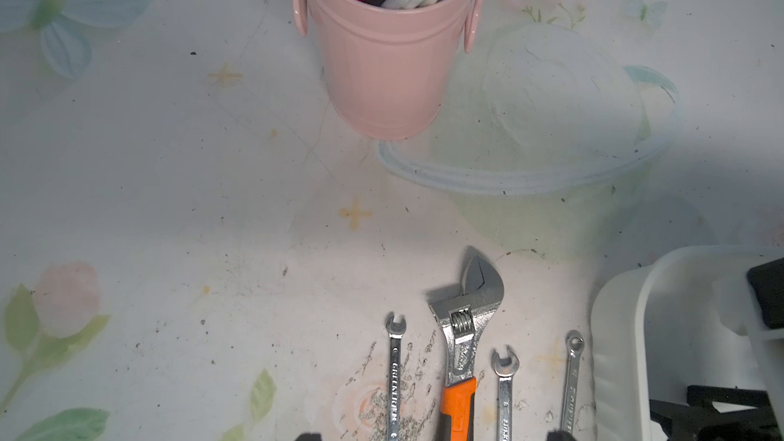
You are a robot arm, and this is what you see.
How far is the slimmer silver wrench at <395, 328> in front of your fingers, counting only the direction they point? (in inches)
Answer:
Looking down the gripper's axis, the fingertips are behind the slimmer silver wrench at <395, 328> by 5.1 inches.
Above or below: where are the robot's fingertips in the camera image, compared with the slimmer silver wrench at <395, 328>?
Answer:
The robot's fingertips appear below the slimmer silver wrench at <395, 328> in the camera image.
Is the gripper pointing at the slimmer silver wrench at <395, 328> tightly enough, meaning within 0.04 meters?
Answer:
no
